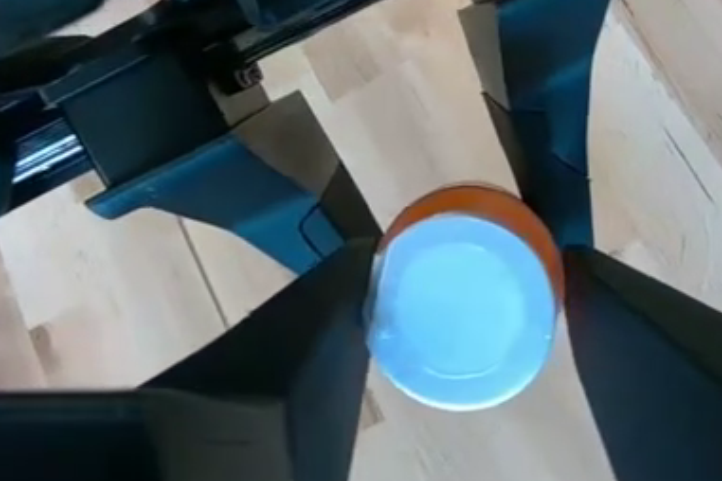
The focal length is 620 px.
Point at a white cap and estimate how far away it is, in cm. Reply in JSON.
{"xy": [465, 305], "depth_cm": 9.0}
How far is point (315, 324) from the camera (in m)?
0.073
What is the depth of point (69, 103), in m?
0.101
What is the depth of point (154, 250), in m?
0.287
